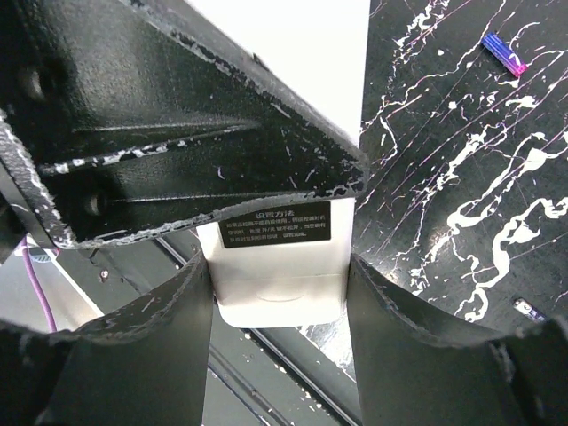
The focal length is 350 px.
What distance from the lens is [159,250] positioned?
16.10 inches

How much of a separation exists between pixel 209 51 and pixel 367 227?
0.914 feet

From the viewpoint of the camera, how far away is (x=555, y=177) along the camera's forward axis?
0.278 metres

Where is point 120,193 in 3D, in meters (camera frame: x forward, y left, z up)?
(0.091, 0.044, 0.006)

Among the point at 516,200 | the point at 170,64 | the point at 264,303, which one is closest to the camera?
the point at 170,64

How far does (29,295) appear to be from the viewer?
482 millimetres

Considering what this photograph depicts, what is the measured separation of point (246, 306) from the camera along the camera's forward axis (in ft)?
0.450

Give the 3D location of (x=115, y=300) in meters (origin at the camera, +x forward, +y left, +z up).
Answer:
(0.428, 0.213, -0.104)

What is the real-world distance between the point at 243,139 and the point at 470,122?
27.9 cm

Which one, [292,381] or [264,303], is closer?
[264,303]

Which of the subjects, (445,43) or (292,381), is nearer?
(445,43)

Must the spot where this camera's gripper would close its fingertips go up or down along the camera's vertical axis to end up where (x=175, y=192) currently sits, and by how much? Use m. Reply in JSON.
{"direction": "up", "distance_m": 0.026}

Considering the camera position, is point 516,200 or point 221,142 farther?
point 516,200

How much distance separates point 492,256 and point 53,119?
31.9 cm

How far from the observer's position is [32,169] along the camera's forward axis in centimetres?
6.9

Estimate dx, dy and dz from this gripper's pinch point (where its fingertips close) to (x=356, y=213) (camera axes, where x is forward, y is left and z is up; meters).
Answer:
(0.184, -0.067, 0.023)

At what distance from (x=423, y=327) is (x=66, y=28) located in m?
0.093

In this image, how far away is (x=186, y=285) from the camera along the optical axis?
0.104m

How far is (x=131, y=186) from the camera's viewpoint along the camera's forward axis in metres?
0.090

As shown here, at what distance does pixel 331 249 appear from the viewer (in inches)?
4.77

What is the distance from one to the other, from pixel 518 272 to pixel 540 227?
4.0 cm

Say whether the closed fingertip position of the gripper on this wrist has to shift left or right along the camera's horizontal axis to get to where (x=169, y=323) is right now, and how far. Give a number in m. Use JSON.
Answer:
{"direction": "left", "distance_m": 0.026}

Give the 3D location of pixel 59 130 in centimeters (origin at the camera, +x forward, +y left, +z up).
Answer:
(7.4, 4.9, 1.9)

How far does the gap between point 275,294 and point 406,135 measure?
0.785ft

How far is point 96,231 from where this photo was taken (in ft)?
0.282

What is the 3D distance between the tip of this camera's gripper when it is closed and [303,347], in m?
0.237

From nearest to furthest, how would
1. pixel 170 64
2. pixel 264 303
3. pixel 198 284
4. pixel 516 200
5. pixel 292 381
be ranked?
pixel 170 64, pixel 198 284, pixel 264 303, pixel 516 200, pixel 292 381
